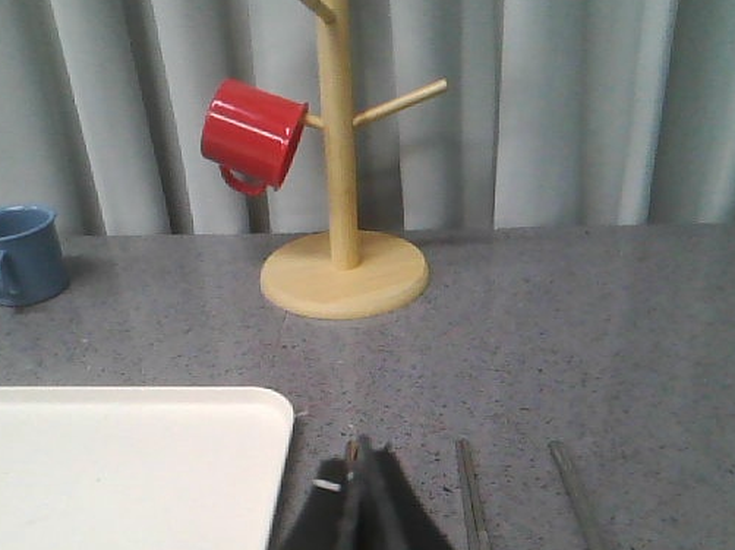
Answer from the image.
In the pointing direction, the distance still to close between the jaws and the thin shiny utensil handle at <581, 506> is 238 millimeters.
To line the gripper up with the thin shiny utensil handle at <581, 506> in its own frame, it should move 123 millimeters right and 166 millimeters down.
